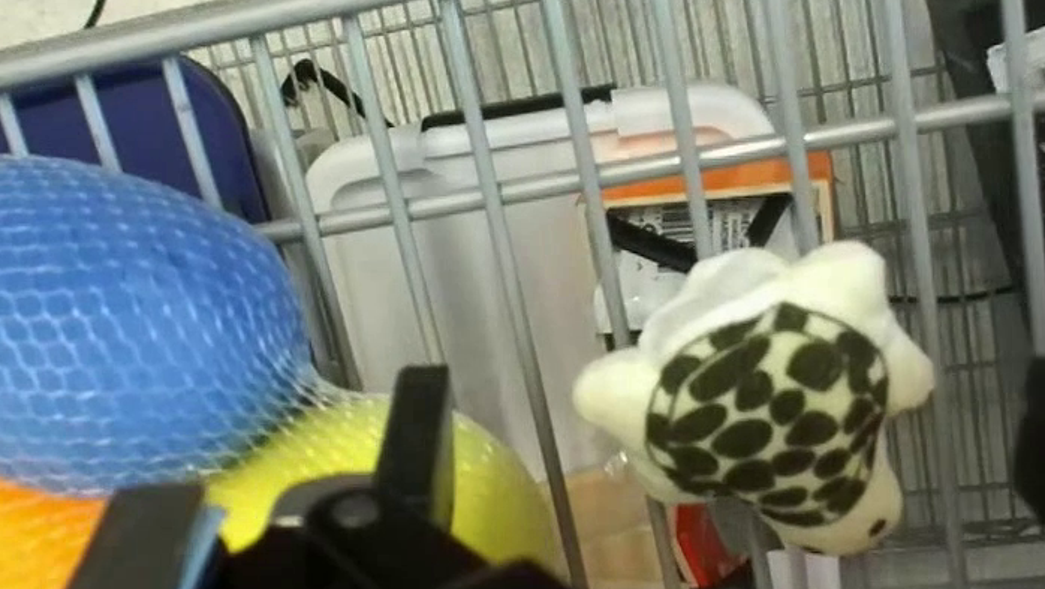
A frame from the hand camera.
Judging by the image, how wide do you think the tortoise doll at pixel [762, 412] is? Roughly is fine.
6 cm wide.
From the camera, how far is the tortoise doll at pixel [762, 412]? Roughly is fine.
Around 19 cm.
